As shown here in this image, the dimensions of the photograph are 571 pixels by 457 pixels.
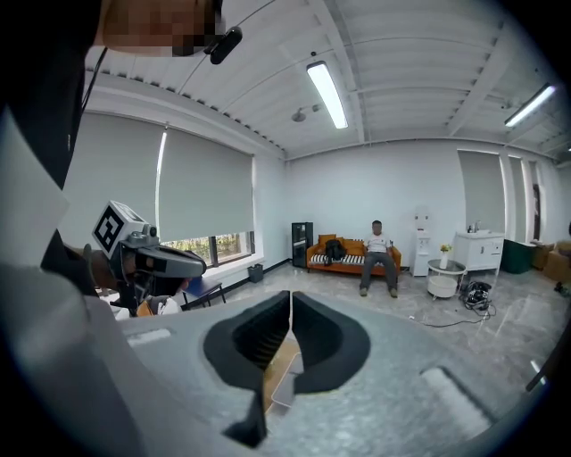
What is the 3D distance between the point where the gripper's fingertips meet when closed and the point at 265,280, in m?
2.706

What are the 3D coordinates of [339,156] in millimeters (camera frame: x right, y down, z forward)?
(1261, -1641, 2898)

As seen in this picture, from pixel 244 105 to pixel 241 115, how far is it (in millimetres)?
263

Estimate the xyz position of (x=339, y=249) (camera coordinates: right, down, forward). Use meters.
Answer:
(1.009, 0.466, 2.455)

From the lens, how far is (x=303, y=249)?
10.143 feet

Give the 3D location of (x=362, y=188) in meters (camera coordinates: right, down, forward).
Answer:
(1.669, -0.801, 2.680)

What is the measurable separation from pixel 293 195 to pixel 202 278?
9.359 ft

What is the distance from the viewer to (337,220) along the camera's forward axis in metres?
3.024

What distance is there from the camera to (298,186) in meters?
3.512

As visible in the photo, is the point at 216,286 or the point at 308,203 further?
the point at 308,203

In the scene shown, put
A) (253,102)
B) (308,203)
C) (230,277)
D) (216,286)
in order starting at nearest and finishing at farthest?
(216,286) → (253,102) → (230,277) → (308,203)

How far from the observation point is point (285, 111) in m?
1.873

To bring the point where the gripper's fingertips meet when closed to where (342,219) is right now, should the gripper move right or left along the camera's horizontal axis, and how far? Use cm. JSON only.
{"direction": "right", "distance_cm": 128.2}

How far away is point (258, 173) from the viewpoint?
2794 mm

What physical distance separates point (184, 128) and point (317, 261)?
332.9 cm

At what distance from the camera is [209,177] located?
2.033 metres

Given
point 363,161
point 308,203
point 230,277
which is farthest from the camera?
point 308,203

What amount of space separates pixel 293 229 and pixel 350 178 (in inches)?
70.26

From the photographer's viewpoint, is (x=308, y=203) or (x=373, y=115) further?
(x=308, y=203)

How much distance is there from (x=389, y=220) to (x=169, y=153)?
13.421ft

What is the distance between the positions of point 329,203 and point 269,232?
158.0cm

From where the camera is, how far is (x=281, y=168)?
3502mm

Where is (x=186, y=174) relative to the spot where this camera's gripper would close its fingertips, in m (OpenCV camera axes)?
(-1.527, -0.825, 1.592)

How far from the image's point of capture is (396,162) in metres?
2.229

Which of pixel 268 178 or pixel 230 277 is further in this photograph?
pixel 268 178

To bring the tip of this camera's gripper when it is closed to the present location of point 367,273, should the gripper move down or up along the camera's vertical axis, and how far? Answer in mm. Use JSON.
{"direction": "down", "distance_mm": 732}

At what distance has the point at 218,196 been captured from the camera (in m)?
2.200
